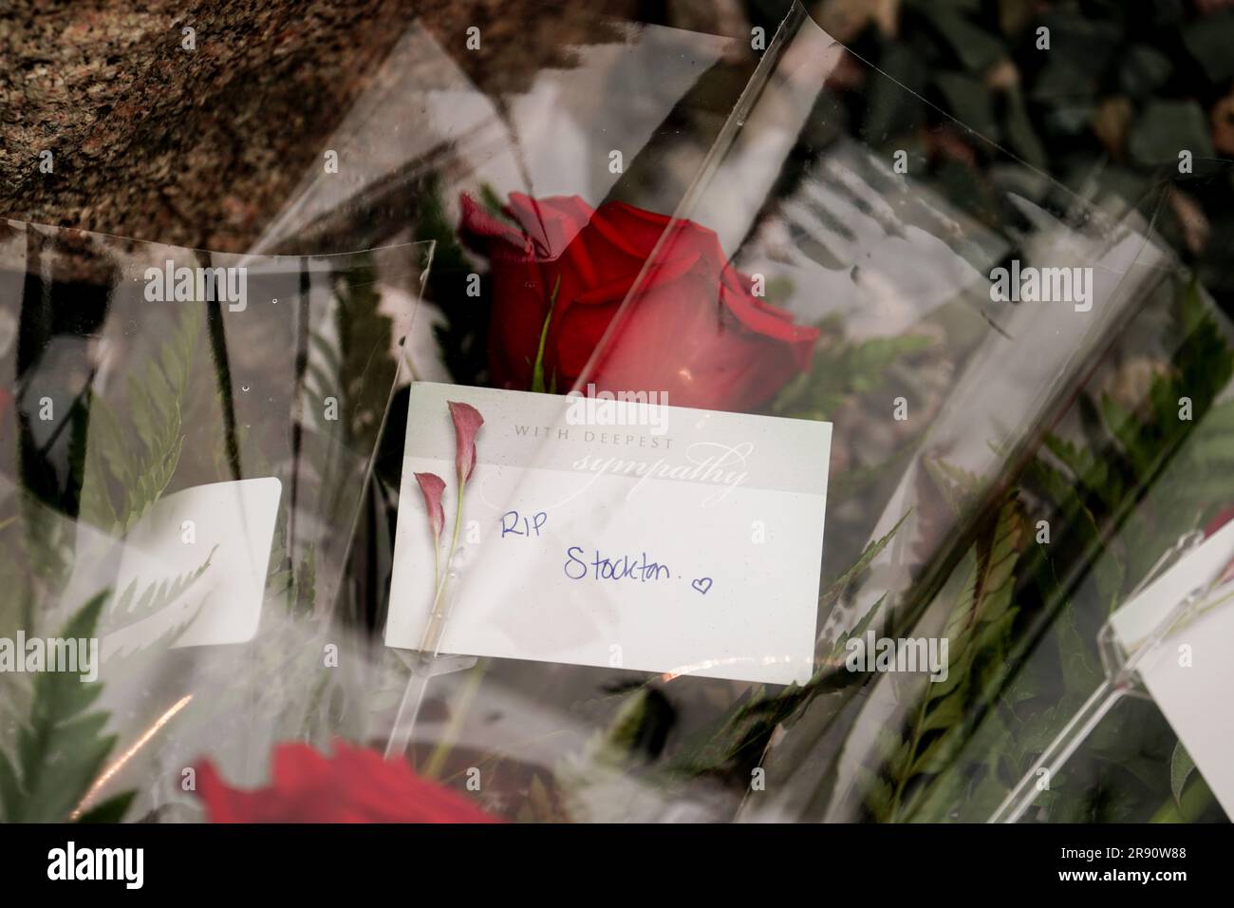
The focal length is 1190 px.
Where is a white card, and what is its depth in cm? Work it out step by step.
Location: (618, 535)
Endpoints: (400, 517), (818, 554)
Size in pixels = √((818 − 400)² + (554 − 517)²) = 420 px
True size ≈ 9.3 cm
Depth = focal length × true size ÷ size in pixels = 1190 × 9.3 ÷ 420 = 26.4 cm
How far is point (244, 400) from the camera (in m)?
0.251
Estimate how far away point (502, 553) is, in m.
0.263
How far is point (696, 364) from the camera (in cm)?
25.8
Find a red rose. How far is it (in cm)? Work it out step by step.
Location: (661, 327)
Endpoints: (460, 233), (806, 366)
Size in pixels = √((806 − 460)² + (366 − 233)²) = 371 px
True size ≈ 8.0 cm
Depth = focal length × true size ÷ size in pixels = 1190 × 8.0 ÷ 371 = 25.7 cm
